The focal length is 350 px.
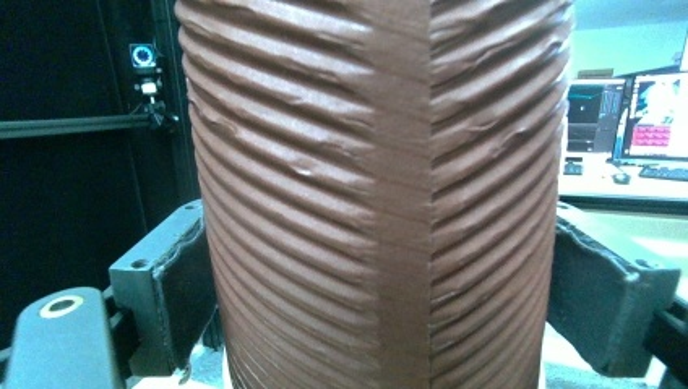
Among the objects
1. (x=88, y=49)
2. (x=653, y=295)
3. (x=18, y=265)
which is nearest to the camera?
(x=653, y=295)

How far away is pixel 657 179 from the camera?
1.36 m

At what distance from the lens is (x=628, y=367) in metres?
0.07

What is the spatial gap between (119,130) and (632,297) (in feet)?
4.40

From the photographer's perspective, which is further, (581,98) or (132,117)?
(581,98)

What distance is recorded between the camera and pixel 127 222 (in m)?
1.19

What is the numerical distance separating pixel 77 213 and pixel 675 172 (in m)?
2.14

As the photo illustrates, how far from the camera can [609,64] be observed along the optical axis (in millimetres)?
1711

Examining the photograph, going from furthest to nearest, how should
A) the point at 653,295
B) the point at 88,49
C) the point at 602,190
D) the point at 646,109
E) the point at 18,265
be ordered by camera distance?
the point at 646,109
the point at 602,190
the point at 88,49
the point at 18,265
the point at 653,295

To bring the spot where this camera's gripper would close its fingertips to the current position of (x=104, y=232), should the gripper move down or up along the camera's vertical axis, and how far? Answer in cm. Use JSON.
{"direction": "down", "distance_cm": 11.1}

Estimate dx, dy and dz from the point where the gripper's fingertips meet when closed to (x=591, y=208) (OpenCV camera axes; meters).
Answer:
(0.677, 0.027, 0.850)

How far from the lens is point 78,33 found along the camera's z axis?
1008mm

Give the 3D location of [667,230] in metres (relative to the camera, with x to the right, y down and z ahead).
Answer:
(1.132, 0.124, 1.216)

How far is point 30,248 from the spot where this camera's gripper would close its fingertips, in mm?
1187

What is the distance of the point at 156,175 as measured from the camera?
1.26 metres

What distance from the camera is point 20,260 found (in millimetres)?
920

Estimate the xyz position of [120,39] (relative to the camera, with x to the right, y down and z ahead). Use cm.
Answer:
(-70.1, -49.4, 110.6)

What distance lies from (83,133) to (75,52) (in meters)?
0.23

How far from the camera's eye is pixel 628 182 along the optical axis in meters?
1.31

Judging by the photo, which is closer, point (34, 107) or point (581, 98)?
point (34, 107)

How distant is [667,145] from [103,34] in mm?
2146

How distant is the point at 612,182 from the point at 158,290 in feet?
5.34

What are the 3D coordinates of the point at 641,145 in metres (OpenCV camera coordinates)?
(1.281, -0.216, 1.494)

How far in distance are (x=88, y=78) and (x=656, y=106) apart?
210.6cm

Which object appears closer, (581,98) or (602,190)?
(602,190)

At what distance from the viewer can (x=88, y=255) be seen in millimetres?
1078

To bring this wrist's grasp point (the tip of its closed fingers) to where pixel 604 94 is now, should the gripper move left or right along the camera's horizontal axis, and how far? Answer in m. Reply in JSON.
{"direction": "right", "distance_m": 1.133}
